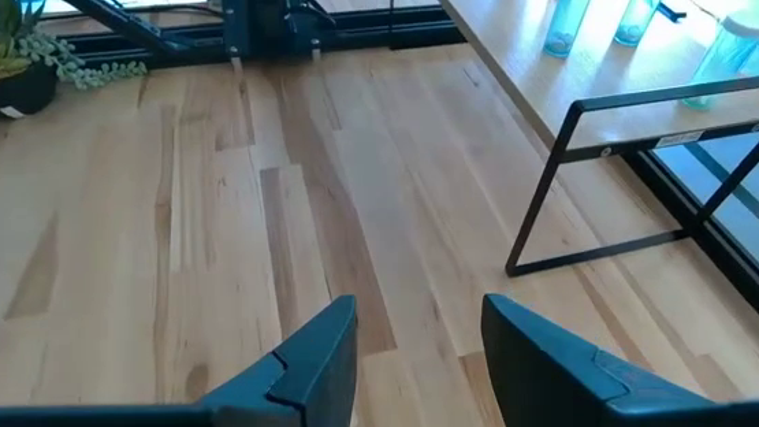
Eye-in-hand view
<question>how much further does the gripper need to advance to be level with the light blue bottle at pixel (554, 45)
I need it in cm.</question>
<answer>29.3</answer>
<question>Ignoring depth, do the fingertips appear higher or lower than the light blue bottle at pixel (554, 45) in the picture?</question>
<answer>lower</answer>
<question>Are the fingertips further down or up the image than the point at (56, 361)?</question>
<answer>up</answer>
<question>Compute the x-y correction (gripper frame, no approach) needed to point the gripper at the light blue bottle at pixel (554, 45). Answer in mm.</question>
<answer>right 126; up 74</answer>
